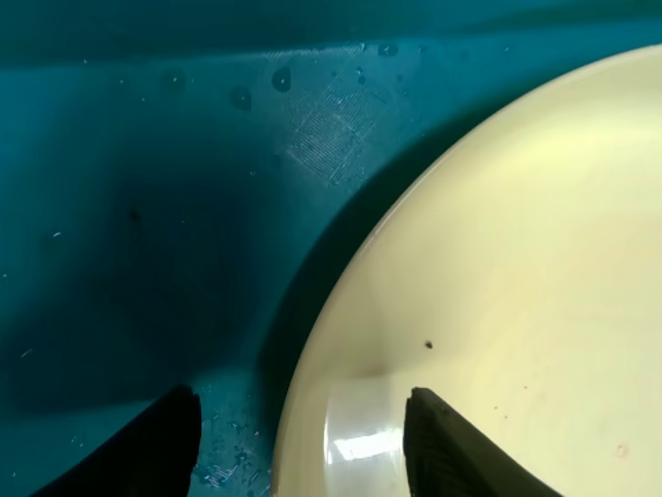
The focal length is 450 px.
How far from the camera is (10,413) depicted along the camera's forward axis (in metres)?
0.095

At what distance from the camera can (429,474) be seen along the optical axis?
3.19 inches

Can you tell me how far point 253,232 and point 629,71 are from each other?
0.096 metres

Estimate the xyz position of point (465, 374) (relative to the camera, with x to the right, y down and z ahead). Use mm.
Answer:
(33, 32, 114)

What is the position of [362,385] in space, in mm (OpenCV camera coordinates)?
(7, 33, 107)

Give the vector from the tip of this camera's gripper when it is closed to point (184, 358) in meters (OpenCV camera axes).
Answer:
(-0.027, -0.008, 0.007)

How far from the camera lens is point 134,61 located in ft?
0.293

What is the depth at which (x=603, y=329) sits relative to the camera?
0.123 metres

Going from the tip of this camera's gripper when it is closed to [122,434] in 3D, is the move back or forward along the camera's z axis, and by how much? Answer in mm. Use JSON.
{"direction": "back", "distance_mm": 27}

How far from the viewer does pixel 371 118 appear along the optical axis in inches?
4.04

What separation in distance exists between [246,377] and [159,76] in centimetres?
7.0

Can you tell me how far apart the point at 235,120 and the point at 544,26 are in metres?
0.074

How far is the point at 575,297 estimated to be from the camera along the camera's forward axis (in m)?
0.119

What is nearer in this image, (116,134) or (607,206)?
(116,134)

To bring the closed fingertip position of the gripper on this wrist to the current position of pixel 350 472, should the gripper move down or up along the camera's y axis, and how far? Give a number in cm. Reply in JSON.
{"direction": "down", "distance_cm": 2.2}

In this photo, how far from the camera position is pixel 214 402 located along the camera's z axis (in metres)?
0.106

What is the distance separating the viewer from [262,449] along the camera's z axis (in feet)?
0.364

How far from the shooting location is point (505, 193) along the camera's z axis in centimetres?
10.8

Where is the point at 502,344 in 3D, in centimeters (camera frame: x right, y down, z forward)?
(4.3, 2.4, 11.6)

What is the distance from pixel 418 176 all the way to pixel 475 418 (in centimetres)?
6.4

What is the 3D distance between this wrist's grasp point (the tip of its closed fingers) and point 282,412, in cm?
1.7

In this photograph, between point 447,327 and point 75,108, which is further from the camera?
point 447,327

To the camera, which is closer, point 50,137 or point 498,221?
point 50,137

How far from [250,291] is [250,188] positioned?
24 millimetres

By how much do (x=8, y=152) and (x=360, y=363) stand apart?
89 millimetres
